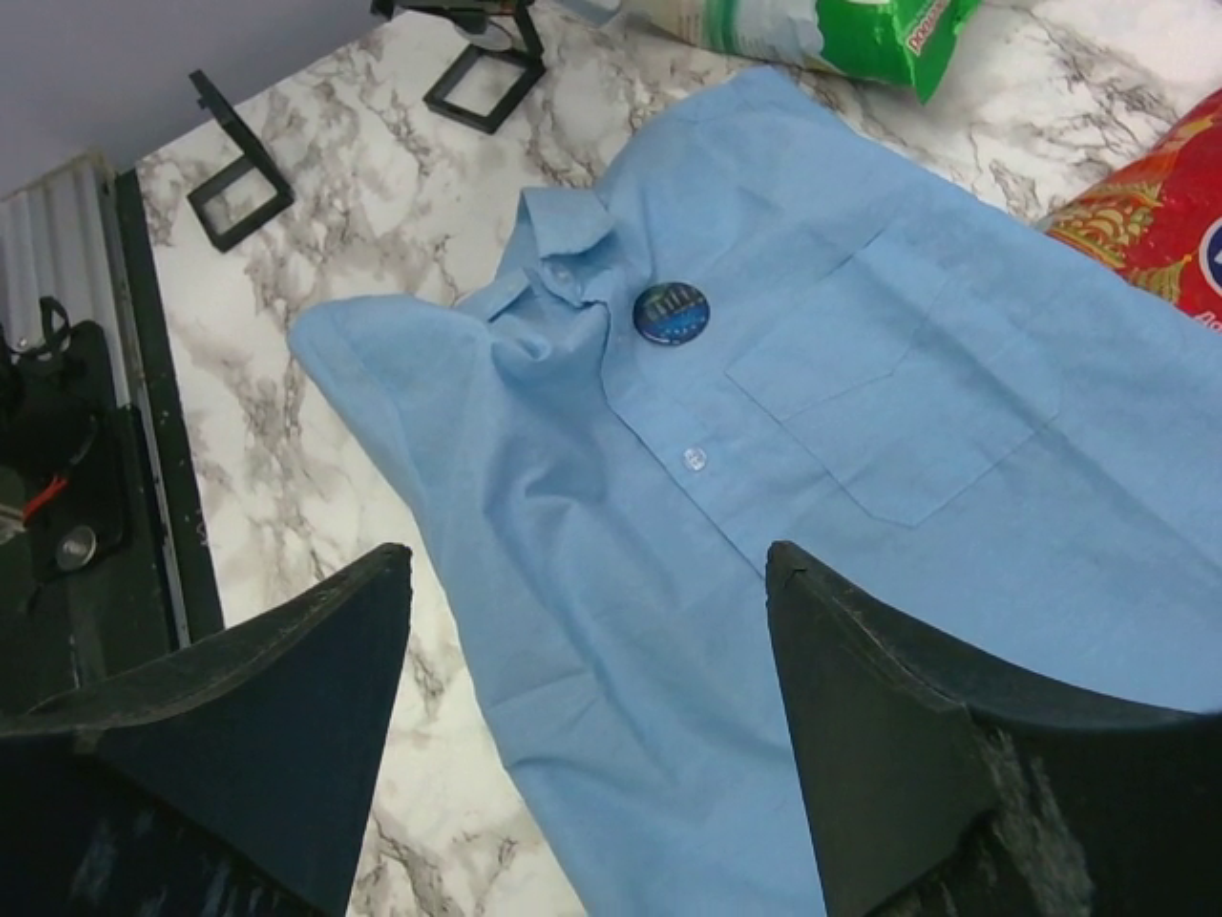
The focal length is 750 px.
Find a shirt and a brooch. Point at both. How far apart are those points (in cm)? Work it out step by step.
Shirt: at (804, 440), depth ≈ 37.9 cm
Brooch: at (671, 312), depth ≈ 43.4 cm
Difference in the image plane ≈ 9.9 cm
Depth difference = 43.4 - 37.9 = 5.5 cm
Total distance = sqrt(difference in the image plane^2 + depth difference^2) = sqrt(9.9^2 + 5.5^2) = 11.3 cm
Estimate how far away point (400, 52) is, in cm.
60.5
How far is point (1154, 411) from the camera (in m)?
0.333
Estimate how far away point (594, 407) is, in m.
0.399
